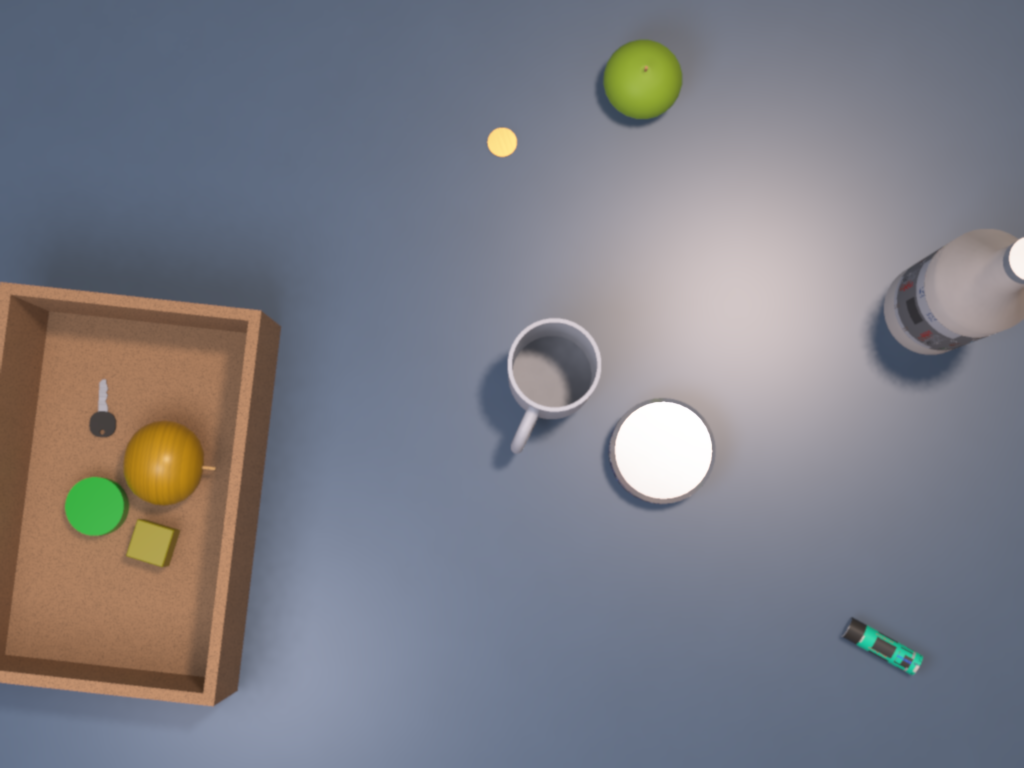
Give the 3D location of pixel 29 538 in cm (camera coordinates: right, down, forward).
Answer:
(-39.5, 12.6, 150.3)

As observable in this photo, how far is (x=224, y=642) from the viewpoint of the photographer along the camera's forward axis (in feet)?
4.582

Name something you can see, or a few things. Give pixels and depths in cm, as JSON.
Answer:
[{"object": "key", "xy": [102, 415], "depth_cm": 150.6}, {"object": "mug", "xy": [551, 372], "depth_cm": 151.1}]

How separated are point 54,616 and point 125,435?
0.158 meters

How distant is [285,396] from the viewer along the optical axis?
4.966ft

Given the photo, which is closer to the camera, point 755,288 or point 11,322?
point 11,322

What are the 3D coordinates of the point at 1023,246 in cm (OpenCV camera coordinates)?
(33.9, -9.1, 121.8)

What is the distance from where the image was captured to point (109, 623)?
58.98 inches

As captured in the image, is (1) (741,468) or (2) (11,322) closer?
(2) (11,322)

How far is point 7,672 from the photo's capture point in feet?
4.525

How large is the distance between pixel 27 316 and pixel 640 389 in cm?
49.6

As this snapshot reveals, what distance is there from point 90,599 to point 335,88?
467mm

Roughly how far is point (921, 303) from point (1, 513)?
2.392 ft

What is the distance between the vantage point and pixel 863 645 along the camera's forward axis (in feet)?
4.867

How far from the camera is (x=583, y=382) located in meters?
1.510

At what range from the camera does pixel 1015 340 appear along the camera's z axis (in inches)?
59.68

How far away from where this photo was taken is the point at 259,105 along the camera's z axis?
153.1cm

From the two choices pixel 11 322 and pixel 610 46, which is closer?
pixel 11 322
